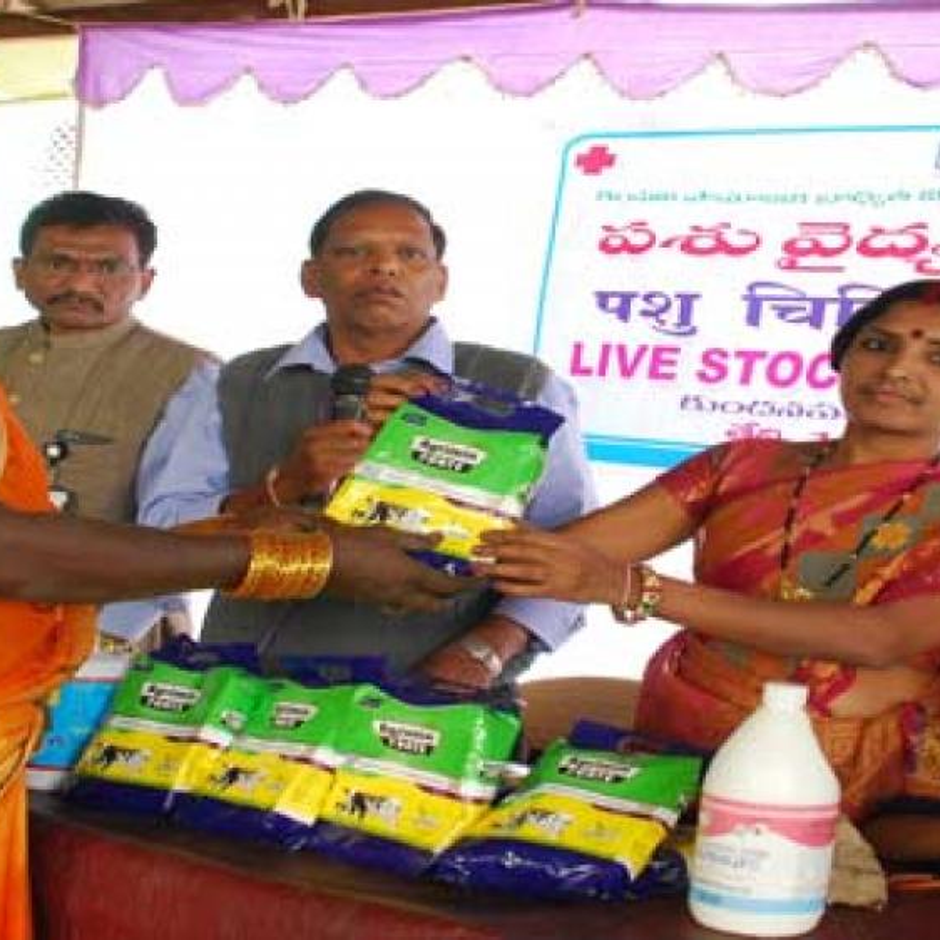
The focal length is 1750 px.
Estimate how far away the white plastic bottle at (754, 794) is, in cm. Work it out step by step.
Opposite edges: (789, 683), (751, 937)
Actual size ≈ 23.4 cm
Size in pixels = √((789 - 751)² + (937 - 683)²) = 257 px
Depth = focal length × actual size / size in pixels = 1750 × 23.4 / 257 = 159.3 cm
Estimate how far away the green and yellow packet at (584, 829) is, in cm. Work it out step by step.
Opposite edges: (441, 853), (681, 880)
Actual size ≈ 24.0 cm
Size in pixels = √((681 - 441)² + (880 - 853)²) = 242 px
Depth = focal length × actual size / size in pixels = 1750 × 24.0 / 242 = 173.6 cm
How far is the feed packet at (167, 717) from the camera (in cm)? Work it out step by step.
Opposite edges: (225, 647), (103, 809)
Actual size ≈ 23.6 cm
Size in pixels = √((225 - 103)² + (809 - 647)²) = 203 px
Depth = focal length × actual size / size in pixels = 1750 × 23.6 / 203 = 203.4 cm
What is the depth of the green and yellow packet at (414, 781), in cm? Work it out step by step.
Opposite edges: (443, 703), (395, 873)
Actual size ≈ 18.5 cm
Size in pixels = √((443 - 395)² + (873 - 703)²) = 177 px
Depth = focal length × actual size / size in pixels = 1750 × 18.5 / 177 = 182.9 cm
